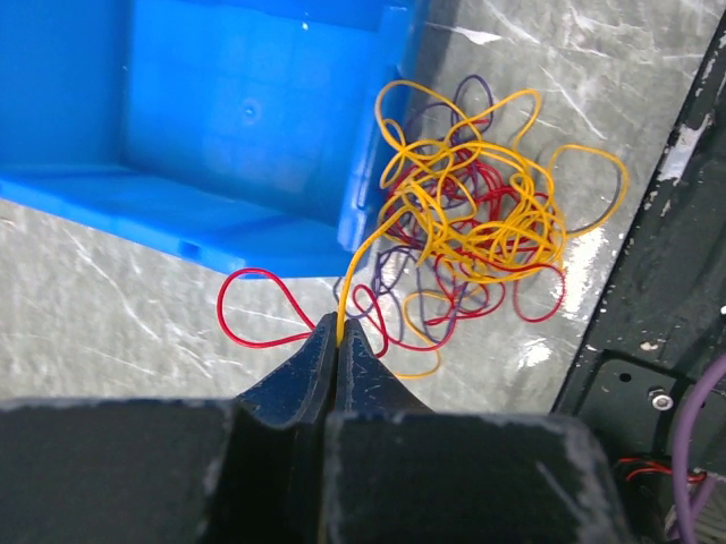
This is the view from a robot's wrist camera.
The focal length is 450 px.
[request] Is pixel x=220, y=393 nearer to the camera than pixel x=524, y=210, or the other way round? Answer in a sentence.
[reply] Looking at pixel x=524, y=210 and pixel x=220, y=393, what sits nearer the lens is pixel x=524, y=210.
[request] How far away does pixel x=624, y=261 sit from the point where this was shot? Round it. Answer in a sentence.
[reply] The camera sees pixel x=624, y=261 at a depth of 26 centimeters.
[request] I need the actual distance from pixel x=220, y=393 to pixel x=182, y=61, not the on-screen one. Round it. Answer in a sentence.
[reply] The straight-line distance between pixel x=220, y=393 and pixel x=182, y=61 is 26 centimeters.
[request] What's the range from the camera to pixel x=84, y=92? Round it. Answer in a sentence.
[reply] Looking through the camera, pixel x=84, y=92 is about 31 centimeters away.
